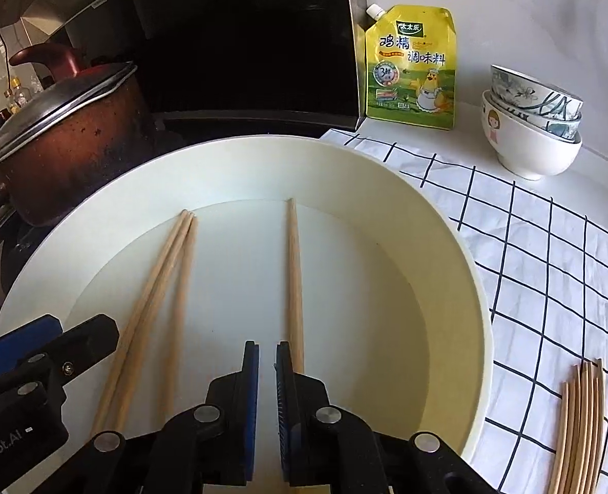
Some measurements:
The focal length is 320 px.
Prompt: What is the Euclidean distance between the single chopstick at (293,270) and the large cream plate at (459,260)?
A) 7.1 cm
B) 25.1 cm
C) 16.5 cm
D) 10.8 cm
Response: D

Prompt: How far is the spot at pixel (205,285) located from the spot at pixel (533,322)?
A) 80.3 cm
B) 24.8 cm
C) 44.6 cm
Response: B

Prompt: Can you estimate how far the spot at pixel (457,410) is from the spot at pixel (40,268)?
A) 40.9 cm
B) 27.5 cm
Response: B

